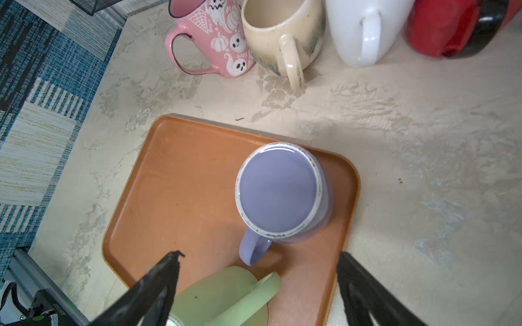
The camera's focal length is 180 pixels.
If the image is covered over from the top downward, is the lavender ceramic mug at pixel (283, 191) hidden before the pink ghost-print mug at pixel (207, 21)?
No.
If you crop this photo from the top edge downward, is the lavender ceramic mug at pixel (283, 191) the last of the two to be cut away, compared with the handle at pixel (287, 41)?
Yes.
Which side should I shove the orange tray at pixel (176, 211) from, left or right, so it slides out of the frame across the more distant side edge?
Left.
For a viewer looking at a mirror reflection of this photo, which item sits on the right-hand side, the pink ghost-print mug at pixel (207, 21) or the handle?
The pink ghost-print mug.
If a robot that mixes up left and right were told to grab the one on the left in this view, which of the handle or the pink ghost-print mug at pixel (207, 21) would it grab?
The handle.
